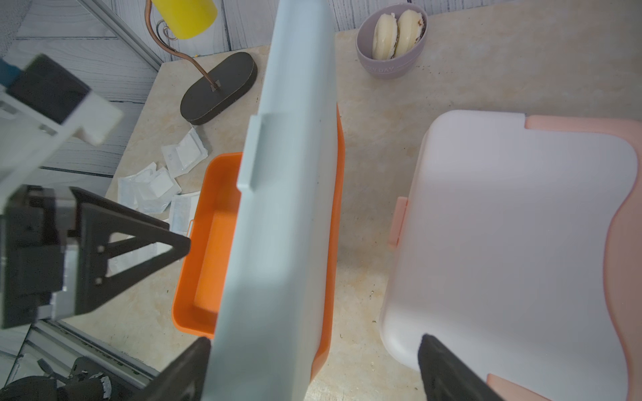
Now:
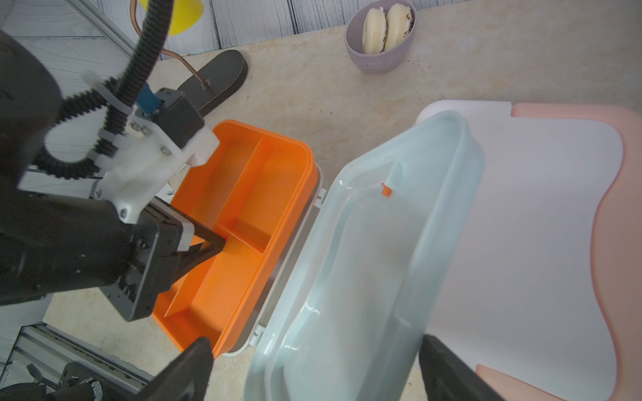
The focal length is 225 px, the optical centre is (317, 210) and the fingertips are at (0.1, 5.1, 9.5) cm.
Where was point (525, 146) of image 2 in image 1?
[539, 159]
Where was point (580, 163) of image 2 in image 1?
[594, 176]
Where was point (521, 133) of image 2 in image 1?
[534, 145]
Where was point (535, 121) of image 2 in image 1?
[549, 134]
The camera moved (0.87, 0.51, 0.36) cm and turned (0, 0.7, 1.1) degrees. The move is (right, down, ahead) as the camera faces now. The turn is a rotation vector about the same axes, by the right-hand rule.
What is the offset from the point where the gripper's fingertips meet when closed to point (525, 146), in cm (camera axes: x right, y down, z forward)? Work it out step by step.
Match in image 1: (539, 159)
Lens distortion: small
Corrected for the turn = (539, 159) rotated by (0, -0.7, -1.1) degrees = (533, 155)
Disparity in y = 155 - 146 = 9 px, too small to triangulate
Depth by eye: about 16.4 cm
Right of the camera: about 15.2 cm
Down from the camera: about -4.4 cm
From the fingertips = (right, down, depth) - fingertips = (15.2, -4.4, 16.4) - (0.1, 5.1, 9.5) = (15.1, -9.5, 6.9) cm
Between the fingers? no
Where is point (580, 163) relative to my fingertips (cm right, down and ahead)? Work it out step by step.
Match in image 1: (594, 176)
Lens distortion: small
Corrected for the turn = (594, 176) rotated by (0, -0.7, -1.1) degrees = (586, 171)
Disparity in y = 171 - 163 = 8 px, too small to triangulate
Depth by eye: about 15.1 cm
Right of the camera: about 17.7 cm
Down from the camera: about -3.0 cm
From the fingertips = (right, down, depth) - fingertips = (17.7, -3.0, 15.1) - (0.1, 5.1, 9.5) = (17.6, -8.1, 5.6) cm
Between the fingers? no
